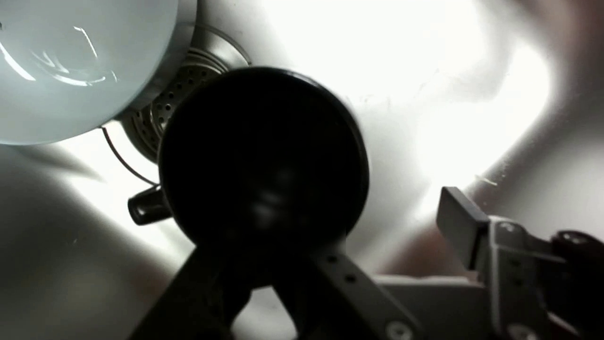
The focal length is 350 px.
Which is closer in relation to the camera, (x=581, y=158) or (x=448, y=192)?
(x=448, y=192)

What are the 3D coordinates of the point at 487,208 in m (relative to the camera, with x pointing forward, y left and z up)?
(0.232, -0.122, -0.025)

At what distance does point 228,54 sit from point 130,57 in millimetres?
69

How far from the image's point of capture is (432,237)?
0.24 metres

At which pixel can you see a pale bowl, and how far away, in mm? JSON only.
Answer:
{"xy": [80, 62], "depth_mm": 240}

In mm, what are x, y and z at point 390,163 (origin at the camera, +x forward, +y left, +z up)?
(239, -60, 5)

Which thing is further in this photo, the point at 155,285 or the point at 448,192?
the point at 155,285

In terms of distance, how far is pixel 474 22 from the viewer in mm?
223

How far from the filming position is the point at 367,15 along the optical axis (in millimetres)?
226

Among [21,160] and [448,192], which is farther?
[21,160]

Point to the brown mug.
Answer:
(264, 156)

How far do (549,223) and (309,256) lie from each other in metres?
0.20

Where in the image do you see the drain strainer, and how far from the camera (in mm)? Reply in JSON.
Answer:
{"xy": [172, 96], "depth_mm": 241}

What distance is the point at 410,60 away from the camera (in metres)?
0.23

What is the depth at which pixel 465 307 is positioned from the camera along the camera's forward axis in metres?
0.09

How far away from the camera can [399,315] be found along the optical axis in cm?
7.3

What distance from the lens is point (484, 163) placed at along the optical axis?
23.3 centimetres

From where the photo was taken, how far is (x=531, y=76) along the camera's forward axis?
22.5 centimetres

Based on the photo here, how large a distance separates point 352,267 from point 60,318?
0.19 m

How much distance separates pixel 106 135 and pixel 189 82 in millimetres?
67
